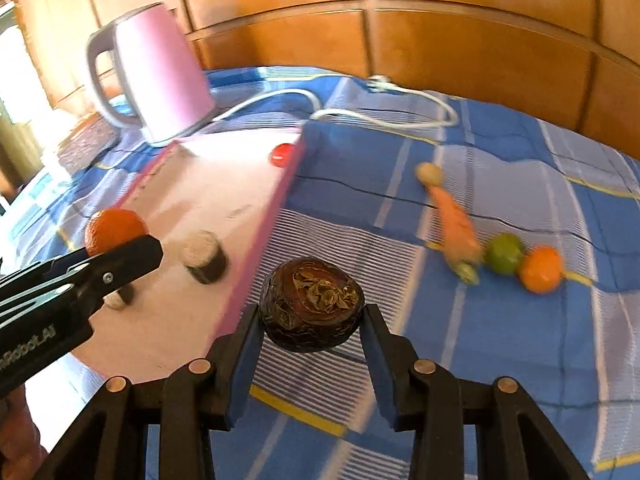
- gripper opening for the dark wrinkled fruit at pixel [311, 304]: 40 millimetres
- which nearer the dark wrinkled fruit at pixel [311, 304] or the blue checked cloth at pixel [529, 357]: the dark wrinkled fruit
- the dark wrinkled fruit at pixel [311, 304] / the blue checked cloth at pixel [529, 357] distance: 158 millimetres
